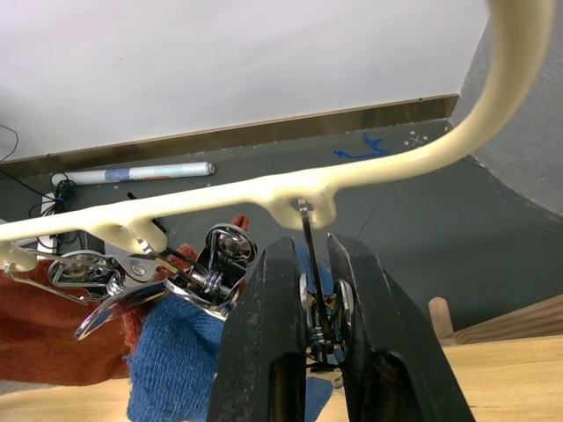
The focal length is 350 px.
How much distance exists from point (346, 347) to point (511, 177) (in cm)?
98.7

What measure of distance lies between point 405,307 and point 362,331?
1.0 cm

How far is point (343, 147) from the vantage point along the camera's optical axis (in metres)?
1.097

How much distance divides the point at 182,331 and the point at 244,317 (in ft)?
0.228

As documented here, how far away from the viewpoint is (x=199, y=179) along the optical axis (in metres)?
1.149

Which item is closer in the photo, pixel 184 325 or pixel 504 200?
pixel 184 325

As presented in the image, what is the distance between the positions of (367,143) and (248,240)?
3.387ft

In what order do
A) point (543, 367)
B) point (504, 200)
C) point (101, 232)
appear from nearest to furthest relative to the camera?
point (101, 232), point (543, 367), point (504, 200)

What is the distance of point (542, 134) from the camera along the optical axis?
2.482 ft

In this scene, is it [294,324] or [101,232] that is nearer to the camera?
[294,324]

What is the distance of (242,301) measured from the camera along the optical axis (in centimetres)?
7.1

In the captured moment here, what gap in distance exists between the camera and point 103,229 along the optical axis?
0.299 ft

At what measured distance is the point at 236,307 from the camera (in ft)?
0.228

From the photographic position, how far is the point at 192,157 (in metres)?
1.209

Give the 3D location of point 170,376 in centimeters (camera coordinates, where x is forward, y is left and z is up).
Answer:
(11.6, 3.8, -5.7)

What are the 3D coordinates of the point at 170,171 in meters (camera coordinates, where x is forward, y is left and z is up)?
(1.151, 0.376, 0.125)

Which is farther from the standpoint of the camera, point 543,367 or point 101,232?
point 543,367

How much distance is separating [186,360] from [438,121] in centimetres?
114.9

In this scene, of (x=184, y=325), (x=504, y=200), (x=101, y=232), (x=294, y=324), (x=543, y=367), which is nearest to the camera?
(x=294, y=324)

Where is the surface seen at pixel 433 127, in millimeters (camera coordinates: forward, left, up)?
(1067, -468, 256)

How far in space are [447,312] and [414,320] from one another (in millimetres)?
862

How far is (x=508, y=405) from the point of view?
27.2cm

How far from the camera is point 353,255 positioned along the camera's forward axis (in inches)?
3.17
